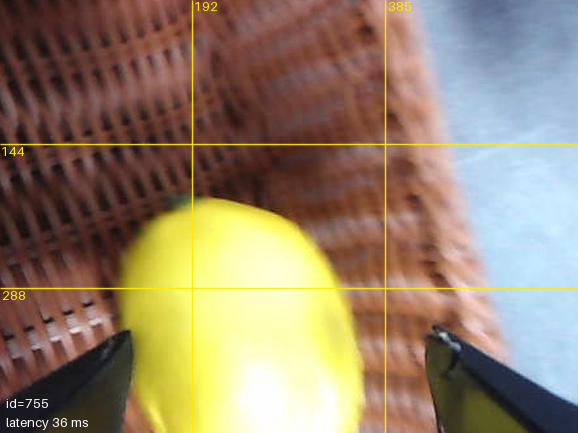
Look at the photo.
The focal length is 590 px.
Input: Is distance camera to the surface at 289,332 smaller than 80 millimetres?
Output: No
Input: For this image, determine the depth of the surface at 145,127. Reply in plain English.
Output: It's about 175 millimetres away.
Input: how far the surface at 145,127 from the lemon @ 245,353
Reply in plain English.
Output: approx 81 millimetres
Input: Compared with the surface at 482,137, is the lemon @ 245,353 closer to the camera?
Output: Yes
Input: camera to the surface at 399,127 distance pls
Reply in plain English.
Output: The depth is 152 millimetres.
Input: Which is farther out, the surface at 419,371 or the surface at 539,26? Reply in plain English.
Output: the surface at 539,26
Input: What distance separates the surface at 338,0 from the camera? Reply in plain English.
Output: That's 149 millimetres.
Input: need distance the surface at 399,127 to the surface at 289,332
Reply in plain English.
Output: Estimated: 61 millimetres.
